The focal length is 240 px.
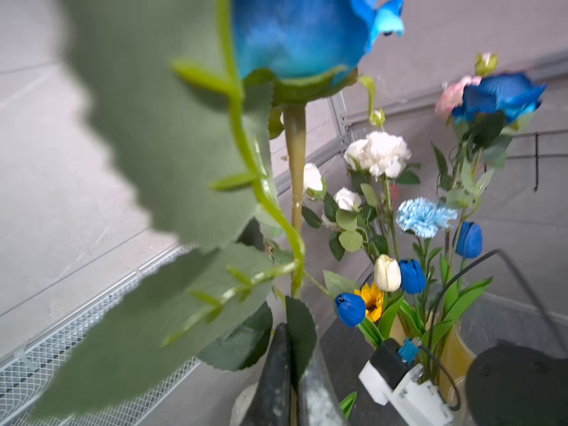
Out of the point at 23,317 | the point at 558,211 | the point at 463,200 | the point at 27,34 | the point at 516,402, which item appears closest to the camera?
the point at 516,402

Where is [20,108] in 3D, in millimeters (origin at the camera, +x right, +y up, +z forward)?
(-347, 129, 326)

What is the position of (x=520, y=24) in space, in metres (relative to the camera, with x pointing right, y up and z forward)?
(0.367, 0.272, 0.339)

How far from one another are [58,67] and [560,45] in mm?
722

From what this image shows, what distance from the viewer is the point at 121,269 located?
1.375ft

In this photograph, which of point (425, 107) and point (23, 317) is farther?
point (425, 107)

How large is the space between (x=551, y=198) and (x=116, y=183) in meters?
0.77

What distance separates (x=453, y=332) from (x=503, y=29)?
1.464 ft

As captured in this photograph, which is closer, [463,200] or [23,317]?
[463,200]

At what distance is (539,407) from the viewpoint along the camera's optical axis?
12.2cm

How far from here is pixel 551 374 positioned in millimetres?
126

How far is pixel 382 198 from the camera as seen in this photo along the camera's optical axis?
38.5 centimetres

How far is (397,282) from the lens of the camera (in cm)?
30.0

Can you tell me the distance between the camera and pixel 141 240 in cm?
43.0

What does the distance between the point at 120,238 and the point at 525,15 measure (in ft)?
2.35

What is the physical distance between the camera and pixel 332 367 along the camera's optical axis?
0.59 meters

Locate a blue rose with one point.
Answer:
(297, 33)

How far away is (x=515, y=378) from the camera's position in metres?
0.14
